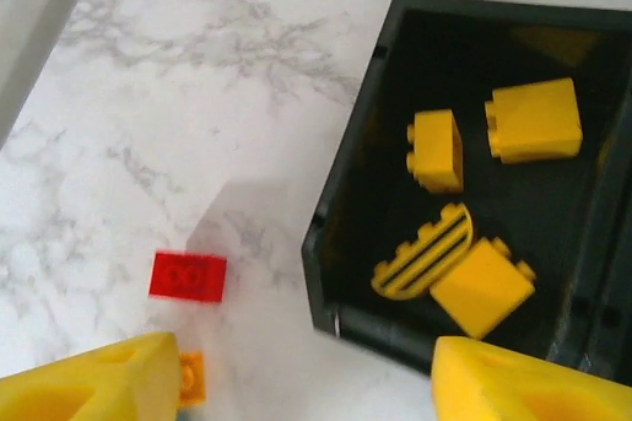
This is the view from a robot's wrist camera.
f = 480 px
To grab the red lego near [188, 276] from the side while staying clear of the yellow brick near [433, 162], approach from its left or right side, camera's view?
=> left
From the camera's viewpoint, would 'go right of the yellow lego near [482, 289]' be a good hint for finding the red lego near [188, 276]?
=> no
